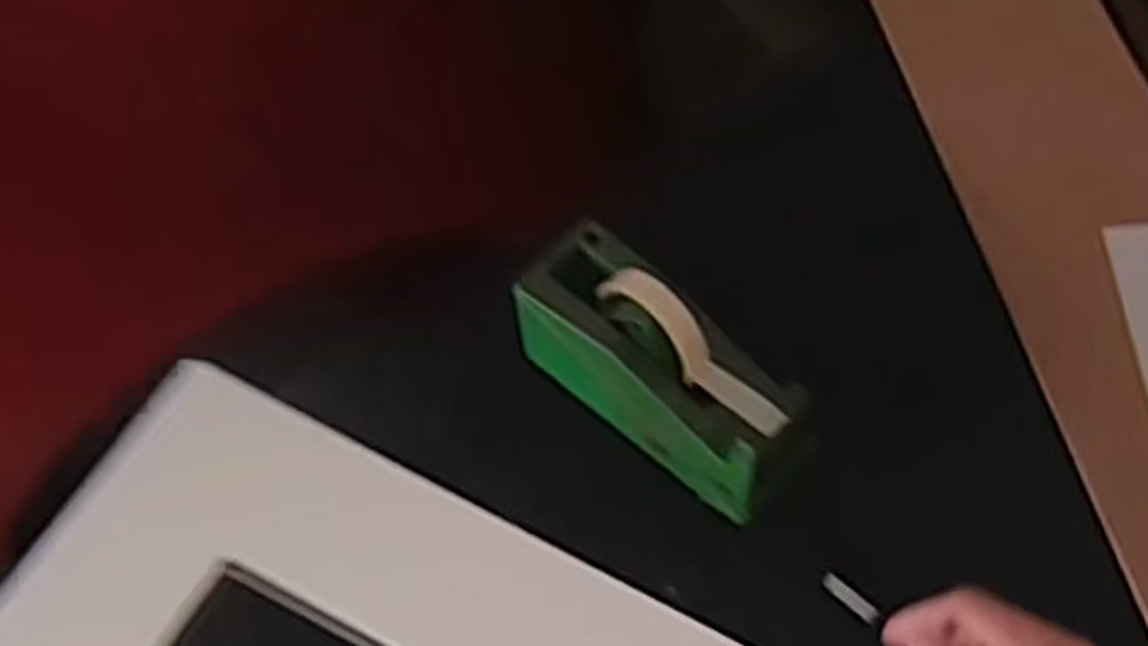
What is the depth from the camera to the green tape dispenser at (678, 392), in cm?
76.2
